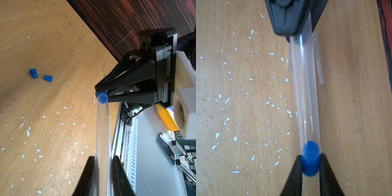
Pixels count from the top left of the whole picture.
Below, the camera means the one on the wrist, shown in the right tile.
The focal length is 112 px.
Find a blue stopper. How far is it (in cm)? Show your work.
Position in the image: (310, 163)
Opposite edges: (300, 158), (320, 158)
Size in pixels = 320 − 300 = 20 px
Real size ≈ 1.5 cm
Distance from the camera = focal length × real size / size in pixels = 112 × 1.5 / 20 = 8.4 cm
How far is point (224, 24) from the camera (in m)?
0.231
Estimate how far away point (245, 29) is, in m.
0.249
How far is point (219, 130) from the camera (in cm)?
20.4
